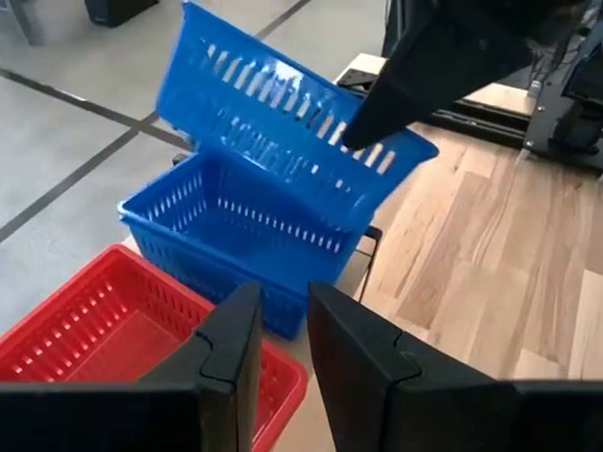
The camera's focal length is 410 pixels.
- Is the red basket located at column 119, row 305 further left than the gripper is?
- Yes
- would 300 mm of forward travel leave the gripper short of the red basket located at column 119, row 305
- No
